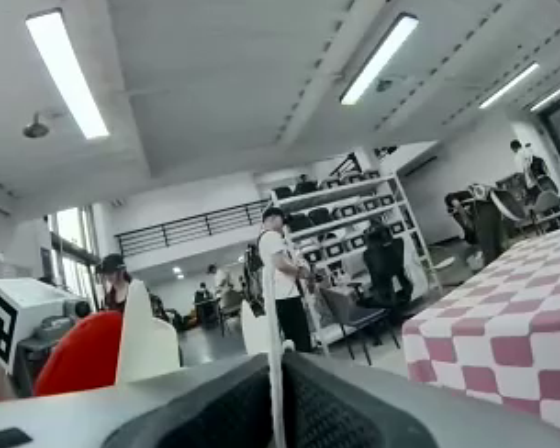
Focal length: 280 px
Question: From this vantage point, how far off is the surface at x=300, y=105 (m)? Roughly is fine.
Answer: 3.42 meters.

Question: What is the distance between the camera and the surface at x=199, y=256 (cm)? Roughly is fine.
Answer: 551 centimeters.

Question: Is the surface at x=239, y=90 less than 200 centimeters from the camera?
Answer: No.

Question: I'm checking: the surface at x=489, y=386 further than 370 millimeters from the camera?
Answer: Yes.

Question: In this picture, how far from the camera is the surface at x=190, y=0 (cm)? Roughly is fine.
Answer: 164 centimeters.

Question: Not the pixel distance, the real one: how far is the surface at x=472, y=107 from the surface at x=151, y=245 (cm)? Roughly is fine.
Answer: 740 centimeters.

